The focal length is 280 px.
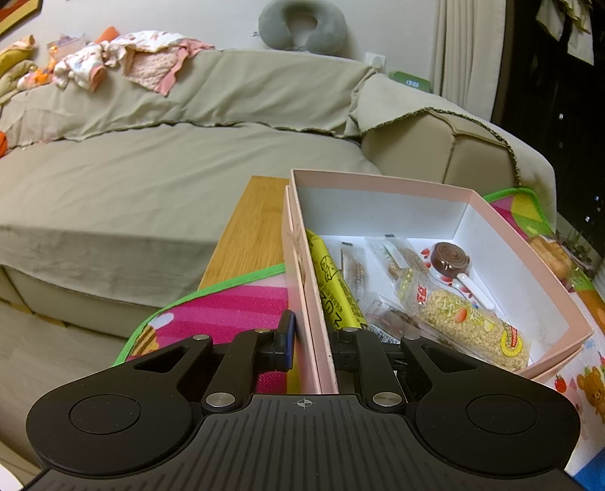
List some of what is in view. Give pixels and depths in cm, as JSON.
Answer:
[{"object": "beige sofa", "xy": [151, 170], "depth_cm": 52.1}, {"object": "wooden board", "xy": [250, 230], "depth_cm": 28.1}, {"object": "pink box", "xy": [492, 212], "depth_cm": 22.7}, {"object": "puffed-rice bar", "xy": [473, 325], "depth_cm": 17.4}, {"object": "yellow packet", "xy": [335, 287], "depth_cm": 17.0}, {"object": "brown round sweet", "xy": [450, 259], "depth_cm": 24.7}]

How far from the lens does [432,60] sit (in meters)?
0.79

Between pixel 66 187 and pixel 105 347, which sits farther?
pixel 105 347

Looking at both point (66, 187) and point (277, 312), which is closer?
point (277, 312)

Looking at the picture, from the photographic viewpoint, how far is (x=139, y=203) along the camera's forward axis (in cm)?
44.6

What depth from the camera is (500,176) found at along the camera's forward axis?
36.8 cm

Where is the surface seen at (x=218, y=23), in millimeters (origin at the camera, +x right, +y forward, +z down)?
(-330, 797, -868)

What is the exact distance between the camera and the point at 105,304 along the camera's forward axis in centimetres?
49.8

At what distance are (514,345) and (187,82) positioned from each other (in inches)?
41.01

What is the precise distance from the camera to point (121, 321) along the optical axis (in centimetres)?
53.2

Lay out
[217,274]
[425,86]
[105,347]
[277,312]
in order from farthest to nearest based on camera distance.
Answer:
1. [425,86]
2. [105,347]
3. [217,274]
4. [277,312]

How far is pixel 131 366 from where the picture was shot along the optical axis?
2.54 inches

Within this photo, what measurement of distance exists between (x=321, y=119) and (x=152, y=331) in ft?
2.83

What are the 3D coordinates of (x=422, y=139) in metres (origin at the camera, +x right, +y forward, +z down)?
(0.208, 0.440, -0.192)

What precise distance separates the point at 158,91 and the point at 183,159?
0.46 meters

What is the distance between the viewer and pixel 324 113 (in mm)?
854

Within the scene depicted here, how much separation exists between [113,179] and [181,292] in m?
0.29

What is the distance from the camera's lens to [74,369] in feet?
1.70
